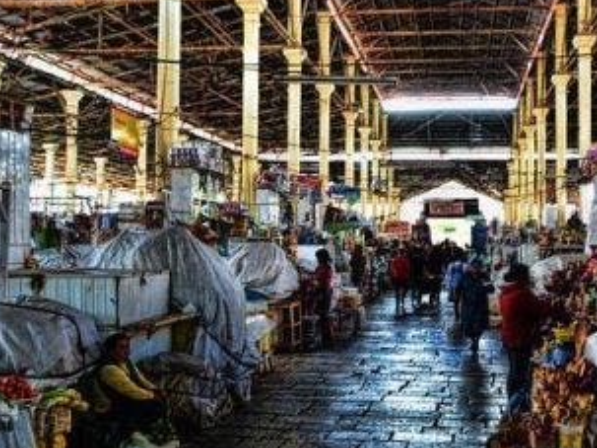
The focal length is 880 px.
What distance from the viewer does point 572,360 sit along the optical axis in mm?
7689

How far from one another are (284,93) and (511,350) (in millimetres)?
28471

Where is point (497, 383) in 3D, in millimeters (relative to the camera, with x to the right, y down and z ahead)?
(2589, 2075, 11326)

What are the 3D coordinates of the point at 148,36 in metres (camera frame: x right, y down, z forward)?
(-4.32, -5.41, 25.77)

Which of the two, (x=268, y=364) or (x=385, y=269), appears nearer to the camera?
(x=268, y=364)

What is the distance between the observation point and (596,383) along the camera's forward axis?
21.5 ft

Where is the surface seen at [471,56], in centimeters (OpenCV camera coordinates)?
(684, -659, 3458)

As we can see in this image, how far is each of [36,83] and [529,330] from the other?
79.7 feet

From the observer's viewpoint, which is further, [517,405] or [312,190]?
[312,190]

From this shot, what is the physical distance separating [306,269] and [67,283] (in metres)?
9.09

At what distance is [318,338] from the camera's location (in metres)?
15.3

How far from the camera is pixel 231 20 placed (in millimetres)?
27026

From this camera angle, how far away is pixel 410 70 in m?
36.0

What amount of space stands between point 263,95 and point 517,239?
14.9 m

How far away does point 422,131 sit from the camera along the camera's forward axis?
4632 centimetres

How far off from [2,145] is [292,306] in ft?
21.4

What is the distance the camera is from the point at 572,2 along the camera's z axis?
25147mm

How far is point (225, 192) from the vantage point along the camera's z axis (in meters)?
18.6

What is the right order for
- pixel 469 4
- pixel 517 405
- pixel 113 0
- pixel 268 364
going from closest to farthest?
pixel 517 405 < pixel 268 364 < pixel 113 0 < pixel 469 4

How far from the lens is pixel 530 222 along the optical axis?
27.2m

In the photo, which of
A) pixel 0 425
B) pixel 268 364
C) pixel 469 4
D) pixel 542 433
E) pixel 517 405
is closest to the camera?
pixel 0 425

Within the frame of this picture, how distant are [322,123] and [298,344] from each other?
40.7 feet

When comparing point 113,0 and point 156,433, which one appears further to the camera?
point 113,0
